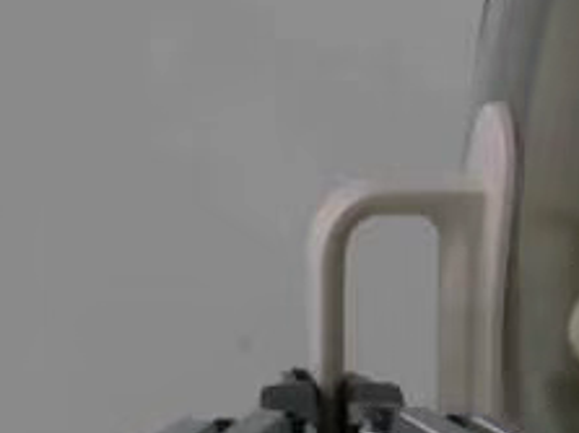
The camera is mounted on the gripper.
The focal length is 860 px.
Distance of the surface at 94,348 from the lens?
=> ~49.9cm.
please estimate depth for the surface at 250,42
=> ~47.8cm.
What is the Euclidean distance between the surface at 421,260 and the surface at 447,143?
=> ~6.9cm.
